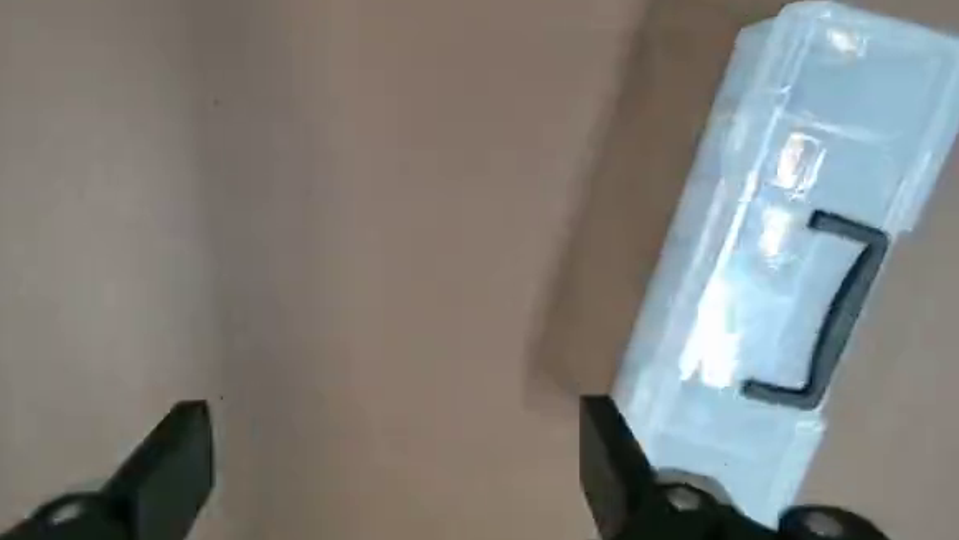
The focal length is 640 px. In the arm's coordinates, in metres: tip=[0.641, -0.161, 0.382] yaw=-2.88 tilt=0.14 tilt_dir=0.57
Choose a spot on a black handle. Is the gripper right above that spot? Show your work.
Black handle: at (847, 306)
Going straight down, the gripper lands at: (489, 171)
Gap right in the picture ≈ 0.231 m
Gap up in the picture ≈ -0.067 m
Picture right, in the arm's axes = (cos(yaw), sin(yaw)) = (cos(-2.88), sin(-2.88)) = (-0.966, -0.259)
Picture up, in the arm's axes = (-sin(yaw), cos(yaw)) = (0.259, -0.966)
Move = gap right × picture right + gap up × picture up = 0.231 × (-0.966, -0.259) + (-0.067) × (0.259, -0.966) = (-0.240, 0.005) m
Goal = tip + move = (0.641, -0.161) + (-0.240, 0.005) = (0.401, -0.156) m
Length of the move = √((-0.240)² + 0.005²) = 0.240 m
Lined up (within 0.02 m)? 0.240 ≥ 0.02, so no
